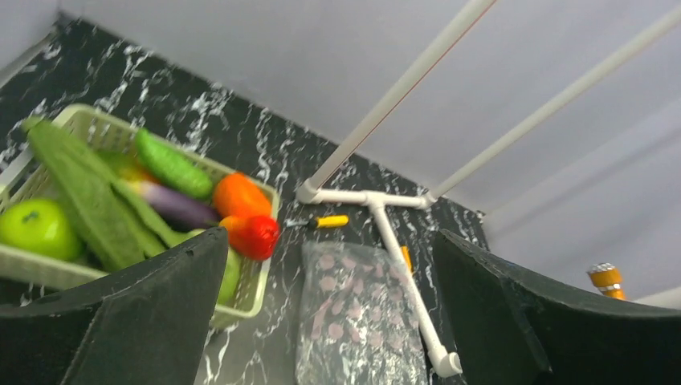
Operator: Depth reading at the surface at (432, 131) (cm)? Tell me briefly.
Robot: 86.6cm from the camera.
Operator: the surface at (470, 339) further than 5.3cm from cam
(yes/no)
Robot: Yes
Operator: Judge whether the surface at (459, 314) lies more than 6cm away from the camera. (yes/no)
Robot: Yes
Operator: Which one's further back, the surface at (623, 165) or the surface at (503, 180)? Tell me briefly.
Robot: The surface at (503, 180) is the farther one.
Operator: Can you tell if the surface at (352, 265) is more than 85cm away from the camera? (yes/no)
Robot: No
